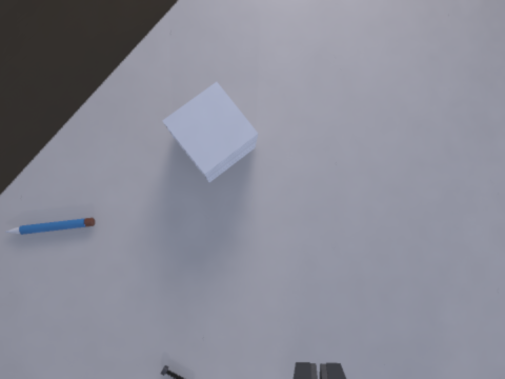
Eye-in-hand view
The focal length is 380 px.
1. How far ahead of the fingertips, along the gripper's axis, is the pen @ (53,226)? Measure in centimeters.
27.4 centimeters or so.
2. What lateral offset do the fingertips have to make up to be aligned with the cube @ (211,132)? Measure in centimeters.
About 7.7 centimeters left.
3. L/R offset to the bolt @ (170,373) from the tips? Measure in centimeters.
From here, 12.2 centimeters left.
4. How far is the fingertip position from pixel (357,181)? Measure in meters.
About 0.350 meters from pixel (357,181).
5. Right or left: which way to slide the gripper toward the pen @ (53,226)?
Confirmed: left.
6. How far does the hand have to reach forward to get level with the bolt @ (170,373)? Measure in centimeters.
That'd be 23.2 centimeters.
